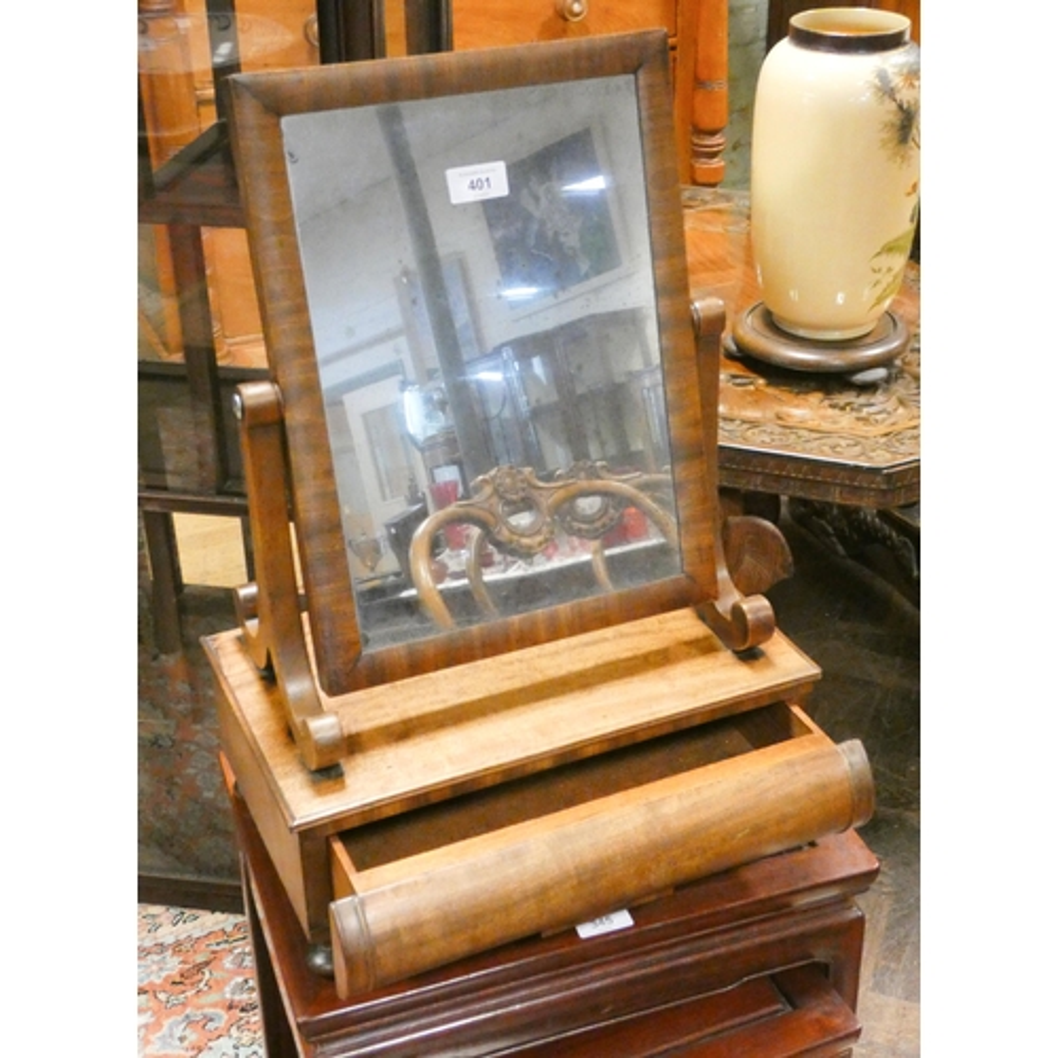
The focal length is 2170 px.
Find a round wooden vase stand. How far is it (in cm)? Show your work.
Position in the image: (817, 350)
Opposite edges: (731, 339), (904, 350)
Apparent span = √((904 - 731)² + (350 - 339)²) = 173 px
Real span ≈ 16.3 cm
Depth = focal length · real span / apparent span = 2170 · 16.3 / 173 = 204.5 cm
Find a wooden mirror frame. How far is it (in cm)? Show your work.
Position in the image: (307, 386)
Opposite edges: (441, 56), (491, 652)
Apparent span = √((491 - 441)² + (652 - 56)²) = 598 px
Real span ≈ 41.7 cm
Depth = focal length · real span / apparent span = 2170 · 41.7 / 598 = 151.3 cm
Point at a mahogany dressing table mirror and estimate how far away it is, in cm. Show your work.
Position in the image: (494, 521)
Opposite edges: (451, 56), (536, 927)
Apparent span = √((536 - 451)² + (927 - 56)²) = 875 px
Real span ≈ 62.0 cm
Depth = focal length · real span / apparent span = 2170 · 62.0 / 875 = 153.8 cm
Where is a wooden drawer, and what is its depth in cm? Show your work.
Position in the image: (536, 790)
Opposite edges: (263, 834), (853, 745)
Apparent span = √((853 - 263)² + (834 - 745)²) = 597 px
Real span ≈ 42.3 cm
Depth = focal length · real span / apparent span = 2170 · 42.3 / 597 = 153.8 cm
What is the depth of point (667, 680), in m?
1.613
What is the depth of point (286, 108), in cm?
145.6
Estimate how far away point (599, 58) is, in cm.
153.6
